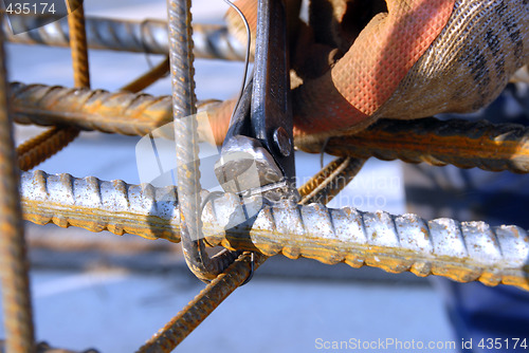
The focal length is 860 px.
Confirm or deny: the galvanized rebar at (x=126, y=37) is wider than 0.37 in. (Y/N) Y
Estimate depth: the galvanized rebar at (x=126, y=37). 22.6 in
